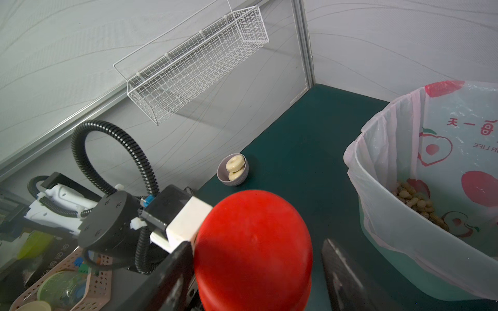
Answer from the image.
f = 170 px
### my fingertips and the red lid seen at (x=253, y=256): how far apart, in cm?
0.9 centimeters

